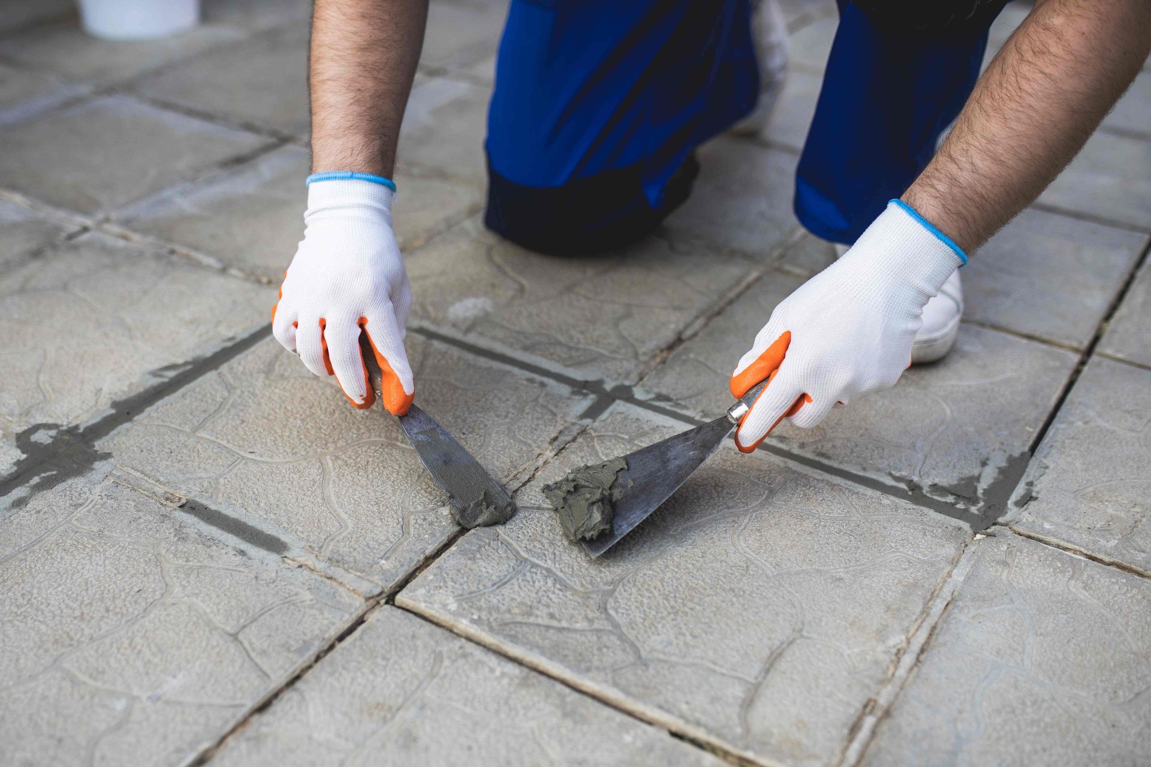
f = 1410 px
### Need depth of the square concrete tile located at (339, 452) from the camera. Use inches. Format: JSON
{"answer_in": 36.3}

### what is distance of the point at (487, 625) to the camera
Use inches. Format: JSON
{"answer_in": 31.5}

### How far away does the white sneaker located at (939, 323) sit from the point where this was shot? Use inches. Format: JSON
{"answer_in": 39.9}

### Is the second putty knife located at (448, 461) more than 10 inches from where the picture was taken? Format: JSON
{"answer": true}

